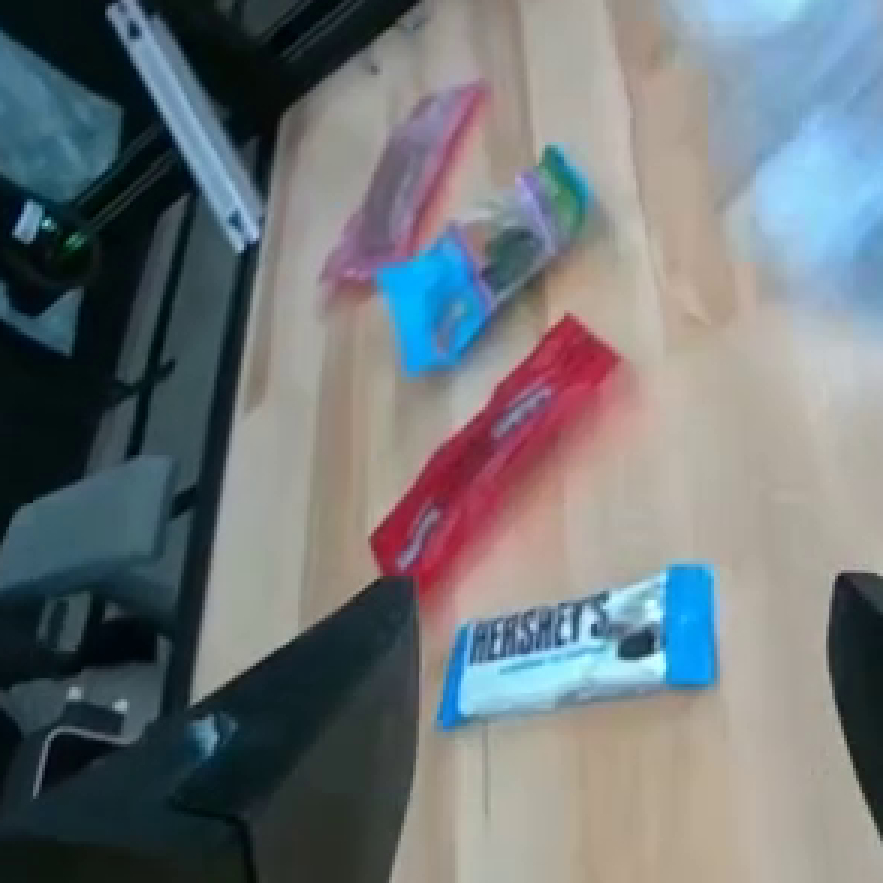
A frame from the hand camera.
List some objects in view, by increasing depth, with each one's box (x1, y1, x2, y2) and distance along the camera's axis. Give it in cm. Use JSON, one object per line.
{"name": "blue snack packet", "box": [437, 564, 717, 729], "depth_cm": 25.7}
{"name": "red candy wrapper", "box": [371, 316, 621, 591], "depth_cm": 33.2}
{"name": "blue snack packet", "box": [377, 148, 591, 377], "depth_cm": 38.8}
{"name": "red candy wrapper", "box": [322, 81, 488, 298], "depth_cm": 45.1}

